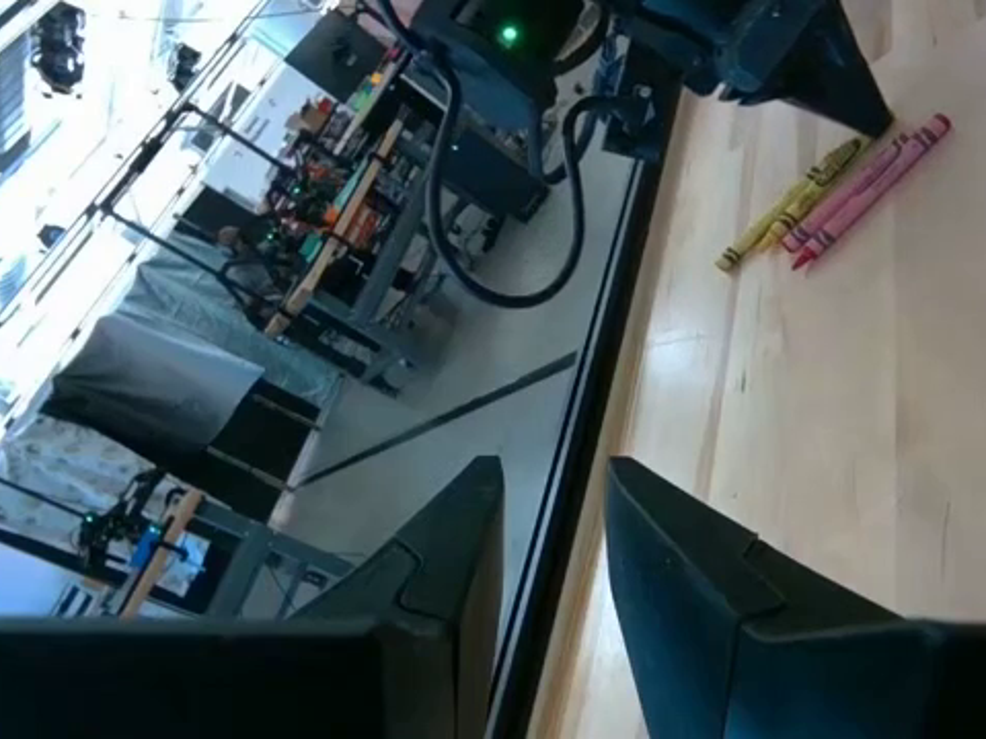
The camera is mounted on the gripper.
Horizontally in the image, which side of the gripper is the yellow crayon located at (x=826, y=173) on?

right

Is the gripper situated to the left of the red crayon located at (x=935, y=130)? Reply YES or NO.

YES

